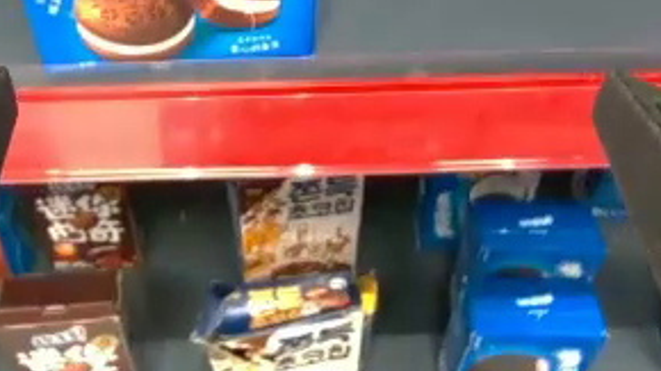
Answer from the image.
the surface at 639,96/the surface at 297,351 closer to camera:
The surface at 639,96.
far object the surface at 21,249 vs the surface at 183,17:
The surface at 21,249.
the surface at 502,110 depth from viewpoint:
27.0 centimetres.
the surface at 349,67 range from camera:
27.5 centimetres.
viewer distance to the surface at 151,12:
25.7 centimetres.
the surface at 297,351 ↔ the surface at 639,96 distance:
43.9 centimetres.
